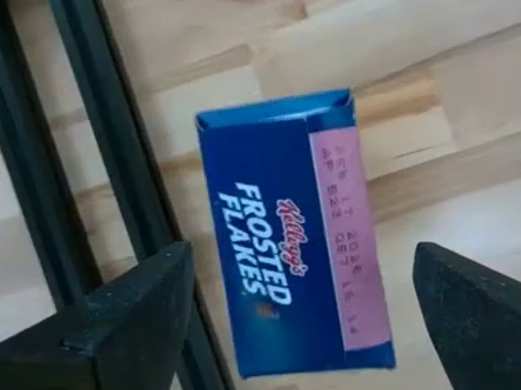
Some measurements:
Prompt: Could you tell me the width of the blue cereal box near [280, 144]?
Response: 1.5 inches

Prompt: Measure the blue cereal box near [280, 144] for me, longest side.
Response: 2.7 inches

